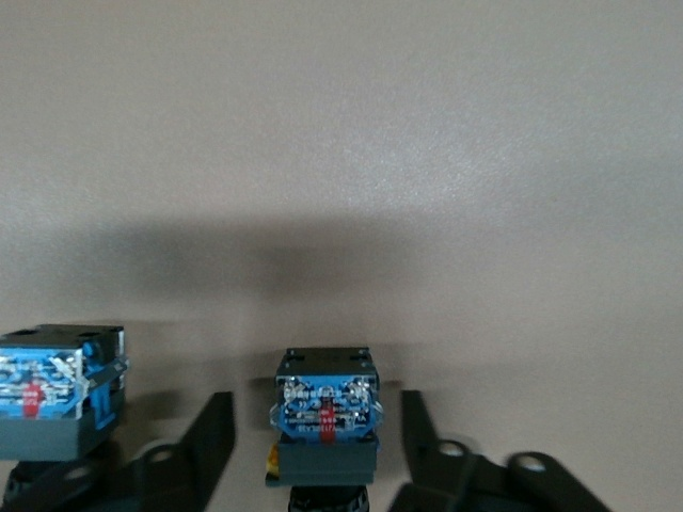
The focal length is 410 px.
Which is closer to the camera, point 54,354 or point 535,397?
point 54,354

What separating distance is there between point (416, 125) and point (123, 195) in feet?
0.364

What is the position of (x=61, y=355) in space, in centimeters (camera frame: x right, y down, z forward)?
(-9.2, 3.2, 13.2)

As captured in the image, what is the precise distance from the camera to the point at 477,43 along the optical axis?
0.147 metres

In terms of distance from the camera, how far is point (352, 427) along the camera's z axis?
133 mm

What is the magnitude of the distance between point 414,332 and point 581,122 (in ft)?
0.325

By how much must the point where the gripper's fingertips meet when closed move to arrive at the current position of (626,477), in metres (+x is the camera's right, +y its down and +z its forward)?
(0.125, 0.029, 0.002)

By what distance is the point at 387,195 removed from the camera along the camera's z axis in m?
0.153

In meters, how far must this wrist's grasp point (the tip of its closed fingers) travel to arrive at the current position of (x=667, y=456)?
0.142

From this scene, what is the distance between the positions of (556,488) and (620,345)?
0.090 metres

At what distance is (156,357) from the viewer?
0.520ft

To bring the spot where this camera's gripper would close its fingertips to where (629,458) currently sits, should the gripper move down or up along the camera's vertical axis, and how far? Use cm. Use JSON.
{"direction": "down", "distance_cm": 2.1}

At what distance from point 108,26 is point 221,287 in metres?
0.101

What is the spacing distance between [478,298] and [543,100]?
0.076 meters

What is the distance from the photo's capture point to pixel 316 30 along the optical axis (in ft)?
0.478

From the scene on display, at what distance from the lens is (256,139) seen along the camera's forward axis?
150 mm

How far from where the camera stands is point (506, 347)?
0.522ft

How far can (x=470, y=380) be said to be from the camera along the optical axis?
0.161 meters

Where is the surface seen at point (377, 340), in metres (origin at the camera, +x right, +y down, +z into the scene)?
(0.013, 0.032, 0.159)

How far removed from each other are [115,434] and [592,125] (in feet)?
0.714

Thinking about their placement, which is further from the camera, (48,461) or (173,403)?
(173,403)

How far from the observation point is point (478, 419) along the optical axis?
162 millimetres

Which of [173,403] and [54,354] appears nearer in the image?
[54,354]

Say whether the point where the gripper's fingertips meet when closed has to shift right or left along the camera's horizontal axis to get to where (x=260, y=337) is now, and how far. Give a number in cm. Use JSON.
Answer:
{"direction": "left", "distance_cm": 2.1}

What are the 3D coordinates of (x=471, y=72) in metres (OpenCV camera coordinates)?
(0.046, -0.067, 0.148)
